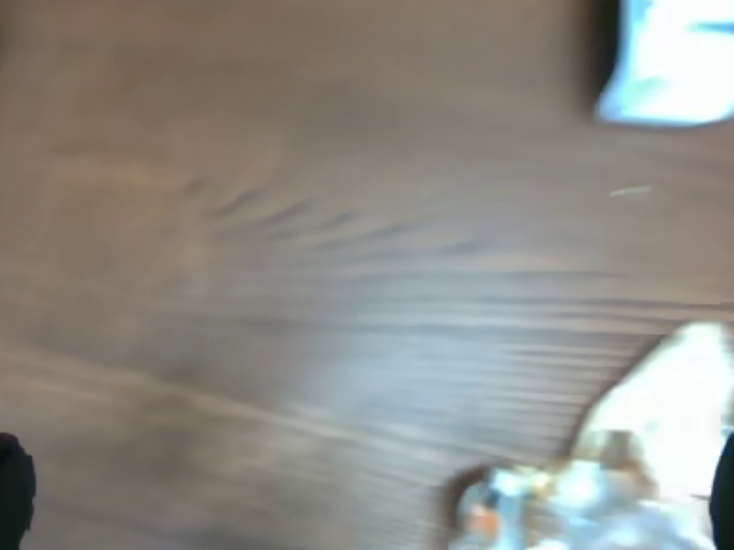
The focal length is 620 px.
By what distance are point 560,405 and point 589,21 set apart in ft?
0.90

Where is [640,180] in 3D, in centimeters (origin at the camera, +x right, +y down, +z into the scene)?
(18.3, -6.3, 41.0)

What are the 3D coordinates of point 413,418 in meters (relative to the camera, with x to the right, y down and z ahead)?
(0.026, 0.082, 0.355)

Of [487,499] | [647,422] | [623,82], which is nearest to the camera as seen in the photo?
[487,499]

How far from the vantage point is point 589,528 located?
0.32m

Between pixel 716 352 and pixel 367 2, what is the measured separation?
323 mm

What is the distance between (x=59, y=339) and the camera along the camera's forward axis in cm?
34.3

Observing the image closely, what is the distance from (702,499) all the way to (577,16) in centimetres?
42.7

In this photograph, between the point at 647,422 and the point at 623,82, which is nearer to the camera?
the point at 647,422

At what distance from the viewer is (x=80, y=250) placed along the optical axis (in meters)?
0.36

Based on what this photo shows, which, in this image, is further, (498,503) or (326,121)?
(326,121)

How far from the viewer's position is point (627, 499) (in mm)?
329

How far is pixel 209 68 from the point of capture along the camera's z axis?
395mm

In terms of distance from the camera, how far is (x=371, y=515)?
13.37 inches

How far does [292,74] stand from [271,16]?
4.7cm

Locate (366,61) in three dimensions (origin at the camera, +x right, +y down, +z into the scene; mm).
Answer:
(-1, -144, 409)

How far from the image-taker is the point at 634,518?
1.068 feet

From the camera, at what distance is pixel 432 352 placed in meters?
0.36

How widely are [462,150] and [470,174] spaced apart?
0.69 inches

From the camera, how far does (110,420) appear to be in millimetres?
336

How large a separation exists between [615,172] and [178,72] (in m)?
0.29

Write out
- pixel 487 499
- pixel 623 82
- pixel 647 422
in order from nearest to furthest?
pixel 487 499 < pixel 647 422 < pixel 623 82

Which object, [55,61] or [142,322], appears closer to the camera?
[142,322]
